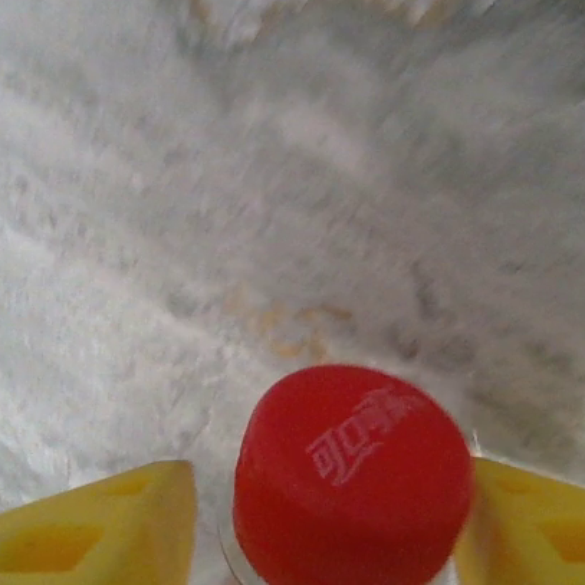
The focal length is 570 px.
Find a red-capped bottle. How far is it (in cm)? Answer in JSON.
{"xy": [352, 482], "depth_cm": 7.0}
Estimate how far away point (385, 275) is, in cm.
9.5
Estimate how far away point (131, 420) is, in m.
0.14
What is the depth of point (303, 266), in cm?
10.2
